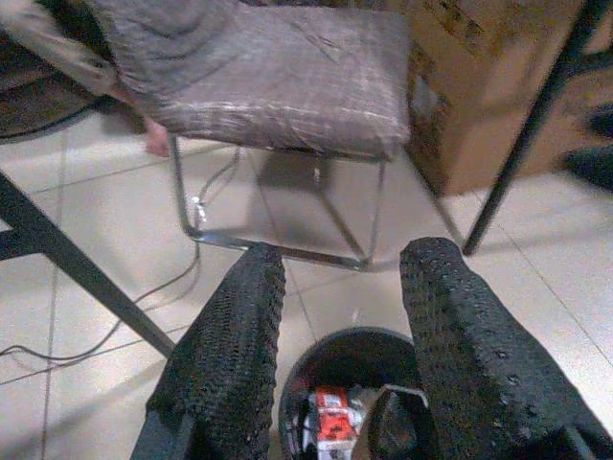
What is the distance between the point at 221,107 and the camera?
0.618m

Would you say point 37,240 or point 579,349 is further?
point 579,349

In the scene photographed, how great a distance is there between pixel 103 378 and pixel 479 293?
87.2 cm

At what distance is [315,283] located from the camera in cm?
88.6

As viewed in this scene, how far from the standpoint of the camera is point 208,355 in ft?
0.204

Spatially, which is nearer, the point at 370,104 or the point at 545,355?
the point at 545,355

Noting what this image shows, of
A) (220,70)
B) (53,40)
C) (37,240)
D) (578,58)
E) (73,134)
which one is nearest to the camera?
(37,240)

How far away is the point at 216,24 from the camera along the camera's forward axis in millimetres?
739

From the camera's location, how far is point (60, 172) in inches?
42.66

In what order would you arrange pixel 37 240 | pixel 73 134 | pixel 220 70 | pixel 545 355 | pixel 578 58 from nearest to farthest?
pixel 545 355 → pixel 37 240 → pixel 578 58 → pixel 220 70 → pixel 73 134

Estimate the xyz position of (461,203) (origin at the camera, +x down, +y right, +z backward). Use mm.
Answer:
(-68, 388, -1002)

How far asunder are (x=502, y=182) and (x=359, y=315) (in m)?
0.390

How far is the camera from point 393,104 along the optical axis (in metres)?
0.608

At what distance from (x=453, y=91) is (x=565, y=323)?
0.547 metres

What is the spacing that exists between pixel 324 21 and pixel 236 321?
31.82 inches

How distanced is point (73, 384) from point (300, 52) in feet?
2.520

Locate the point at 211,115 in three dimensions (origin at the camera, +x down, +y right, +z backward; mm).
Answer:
(-182, -157, -622)

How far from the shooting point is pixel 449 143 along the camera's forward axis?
0.902m

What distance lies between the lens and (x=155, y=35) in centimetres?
59.5

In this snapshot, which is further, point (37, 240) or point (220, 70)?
point (220, 70)

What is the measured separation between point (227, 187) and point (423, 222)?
1.698 feet

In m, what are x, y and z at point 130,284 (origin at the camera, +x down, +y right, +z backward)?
(0.123, -0.406, -0.888)

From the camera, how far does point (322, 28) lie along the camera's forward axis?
74.2 centimetres
